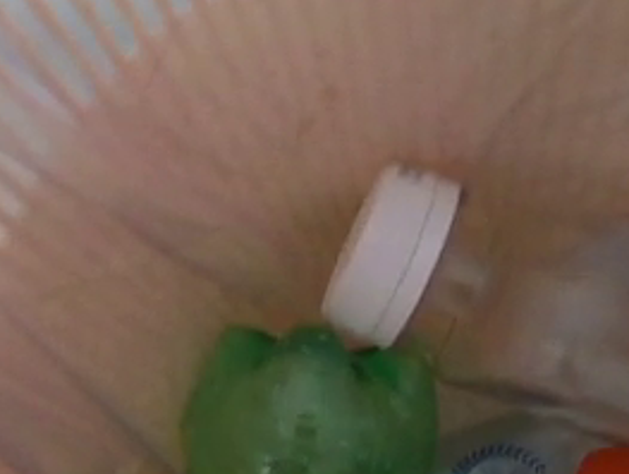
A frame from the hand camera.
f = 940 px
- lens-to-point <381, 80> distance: 20.6 cm.
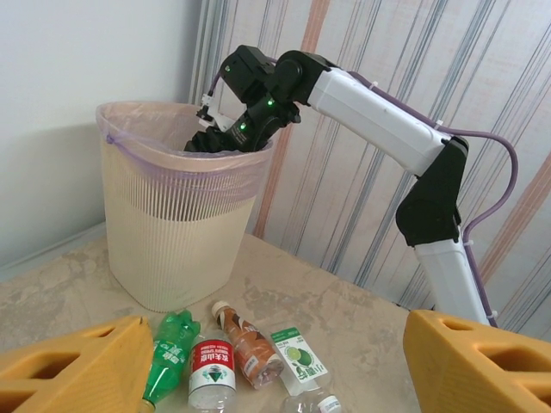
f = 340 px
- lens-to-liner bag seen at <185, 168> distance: 43.8 cm.
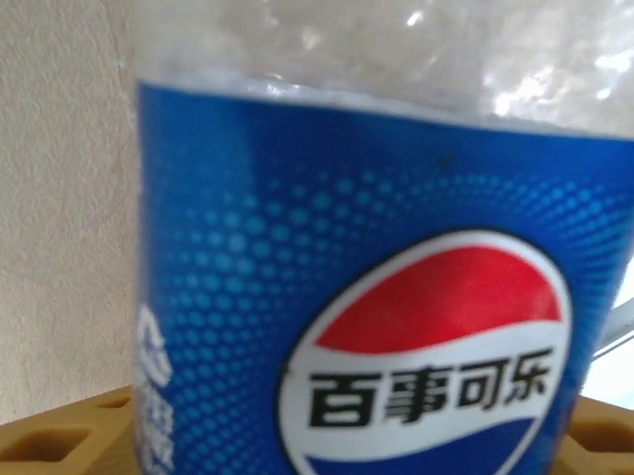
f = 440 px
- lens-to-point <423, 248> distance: 4.8 cm.
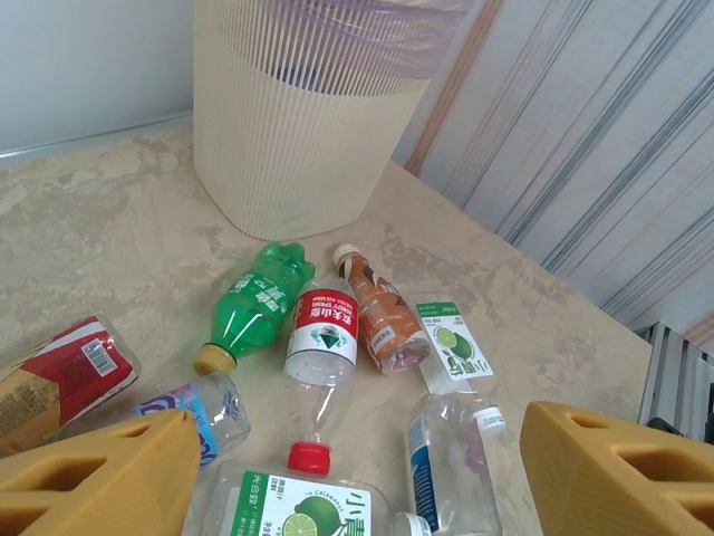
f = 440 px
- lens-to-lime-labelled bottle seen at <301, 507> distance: 29.4 cm.
